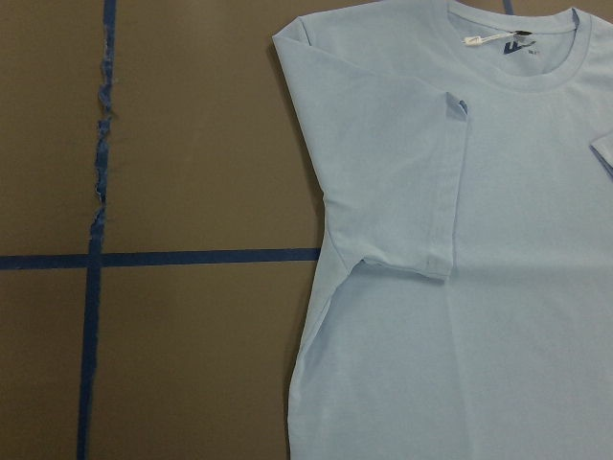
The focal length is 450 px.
<question>Which one is farther, camera-wise: the spot at pixel column 189, row 423 or the spot at pixel column 296, row 154?</question>
<answer>the spot at pixel column 296, row 154</answer>
<question>Which is the more faraway one, the spot at pixel column 422, row 56 or the spot at pixel column 388, row 343?</question>
<answer>the spot at pixel column 422, row 56</answer>
<question>Depth reading at the spot at pixel column 31, row 156 (centimetres)?</question>
<answer>approx. 33.5cm</answer>
<question>From the camera, how far is the spot at pixel column 77, row 57 (centimetres)?</question>
<answer>approx. 36.4cm</answer>
<question>How far back from the lens is the spot at pixel column 86, row 207 (centimetres)?</question>
<answer>approx. 33.2cm</answer>
